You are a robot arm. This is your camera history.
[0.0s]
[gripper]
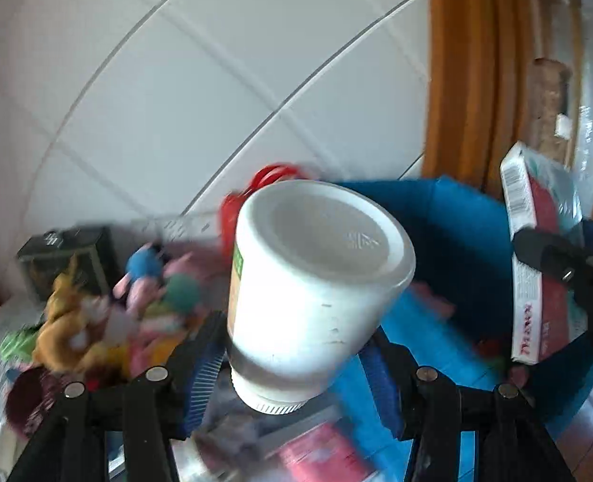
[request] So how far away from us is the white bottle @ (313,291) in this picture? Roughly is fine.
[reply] The scene depth at the white bottle @ (313,291) is 70mm.
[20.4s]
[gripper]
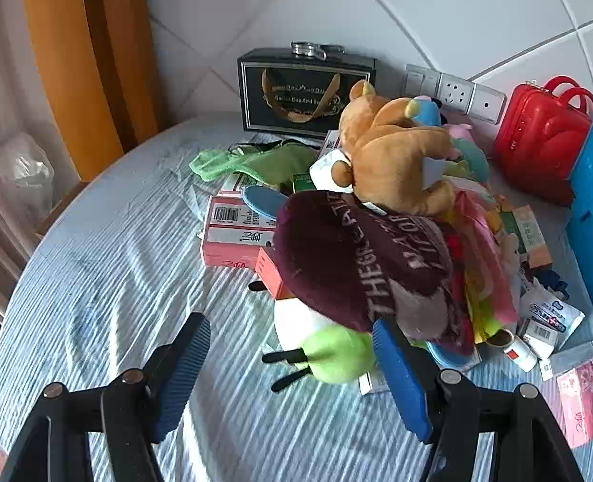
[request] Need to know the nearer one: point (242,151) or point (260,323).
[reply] Of the two, point (242,151) and point (260,323), the one nearest the camera is point (260,323).
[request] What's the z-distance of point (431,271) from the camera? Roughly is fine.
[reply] Seen from the camera, point (431,271) lies at a depth of 192mm.
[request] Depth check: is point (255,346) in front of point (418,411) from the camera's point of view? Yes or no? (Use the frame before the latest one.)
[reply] No
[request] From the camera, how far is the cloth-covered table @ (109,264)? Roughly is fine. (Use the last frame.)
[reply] The image puts the cloth-covered table @ (109,264) at a depth of 373mm.
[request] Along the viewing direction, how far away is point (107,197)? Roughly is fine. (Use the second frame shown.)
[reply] The z-distance from the camera to point (107,197) is 473mm.
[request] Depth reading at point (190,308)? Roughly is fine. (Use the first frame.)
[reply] The camera sees point (190,308) at a depth of 599mm.
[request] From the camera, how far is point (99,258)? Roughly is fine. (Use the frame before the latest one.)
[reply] The camera is separated from point (99,258) by 584mm.
